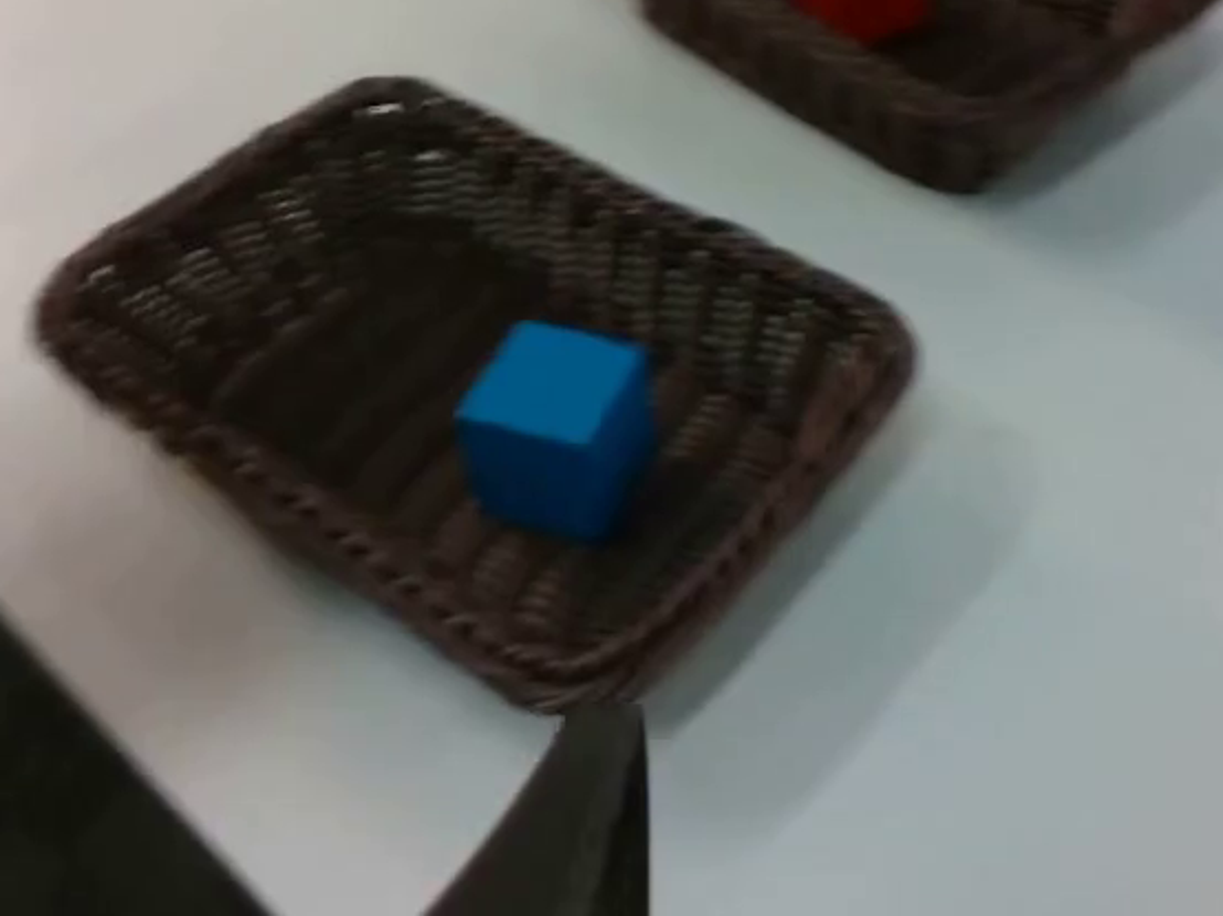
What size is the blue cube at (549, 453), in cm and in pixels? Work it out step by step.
Real size ≈ 7.0 cm
Edge pixels: (532, 527), (579, 331)
Apparent size = √((579 - 532)² + (527 - 331)²) = 202 px
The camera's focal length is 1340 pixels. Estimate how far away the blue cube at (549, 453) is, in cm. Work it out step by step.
Depth = focal length · real size / apparent size = 1340 · 7.0 / 202 = 46.4 cm
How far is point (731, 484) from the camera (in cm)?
48.6
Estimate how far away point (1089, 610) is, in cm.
45.9
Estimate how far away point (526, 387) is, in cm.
45.1
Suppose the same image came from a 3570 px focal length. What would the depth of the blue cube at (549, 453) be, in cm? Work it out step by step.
Depth = focal length · real size / apparent size = 3570 · 7.0 / 202 = 123.7 cm
